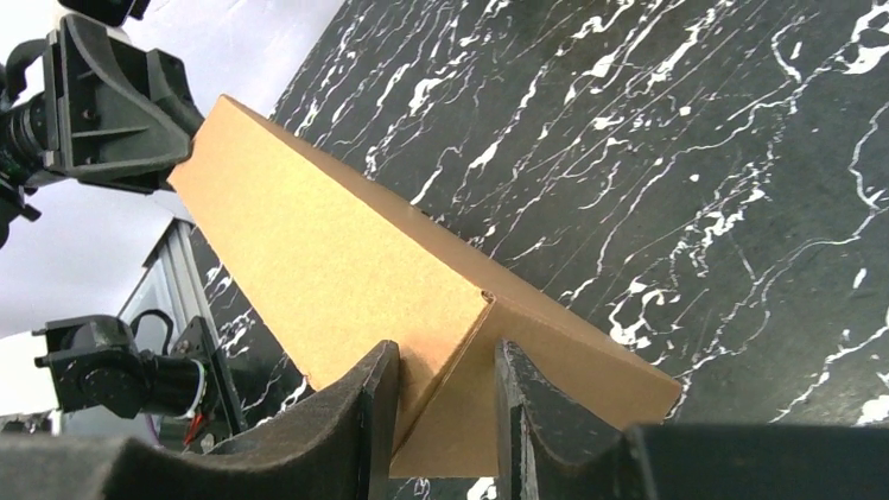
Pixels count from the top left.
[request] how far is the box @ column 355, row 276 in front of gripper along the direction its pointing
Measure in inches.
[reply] 1.4 inches or so.
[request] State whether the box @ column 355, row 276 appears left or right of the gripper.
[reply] Left, I think.
